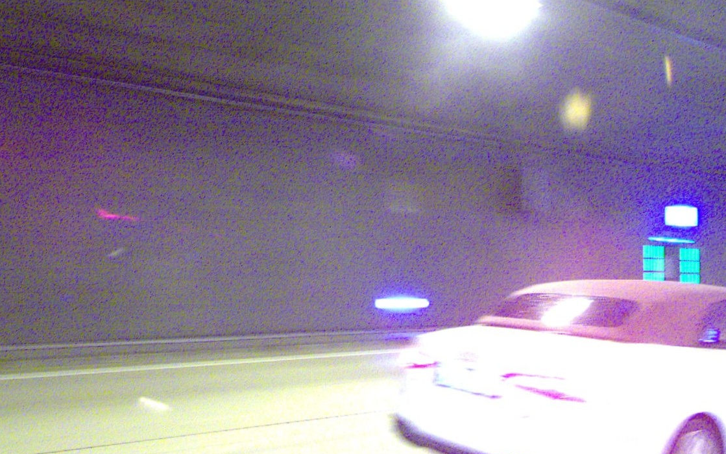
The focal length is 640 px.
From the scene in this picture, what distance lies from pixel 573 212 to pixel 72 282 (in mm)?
12844

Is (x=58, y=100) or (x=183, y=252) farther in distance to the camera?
(x=183, y=252)

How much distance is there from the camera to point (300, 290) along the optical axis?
12.2 metres

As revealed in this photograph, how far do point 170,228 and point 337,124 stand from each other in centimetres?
411

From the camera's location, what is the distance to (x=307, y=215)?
12382 millimetres

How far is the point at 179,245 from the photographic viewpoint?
10.7m

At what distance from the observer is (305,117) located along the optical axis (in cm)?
1260

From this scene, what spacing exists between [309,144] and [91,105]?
13.9 feet

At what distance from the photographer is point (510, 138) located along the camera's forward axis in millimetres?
16209

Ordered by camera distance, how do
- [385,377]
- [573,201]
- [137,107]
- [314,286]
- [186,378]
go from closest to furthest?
[385,377] < [186,378] < [137,107] < [314,286] < [573,201]

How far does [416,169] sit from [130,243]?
258 inches

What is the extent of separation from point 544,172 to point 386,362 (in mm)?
14590

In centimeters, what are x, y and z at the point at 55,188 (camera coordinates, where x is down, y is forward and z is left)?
(-59, 943, 478)

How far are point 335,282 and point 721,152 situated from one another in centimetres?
1366

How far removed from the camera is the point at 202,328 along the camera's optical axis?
10.8m

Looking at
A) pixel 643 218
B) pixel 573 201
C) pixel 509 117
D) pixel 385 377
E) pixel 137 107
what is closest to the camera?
pixel 385 377

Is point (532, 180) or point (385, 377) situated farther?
point (532, 180)

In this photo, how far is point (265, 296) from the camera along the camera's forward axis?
1164 cm

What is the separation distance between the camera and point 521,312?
3.68 meters

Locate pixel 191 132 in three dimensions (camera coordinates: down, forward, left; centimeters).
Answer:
(-159, 1097, 301)

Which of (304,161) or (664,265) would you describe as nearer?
(304,161)

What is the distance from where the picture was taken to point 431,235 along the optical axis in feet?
47.3

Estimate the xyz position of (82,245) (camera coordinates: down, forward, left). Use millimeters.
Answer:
(274, 9658, 4450)
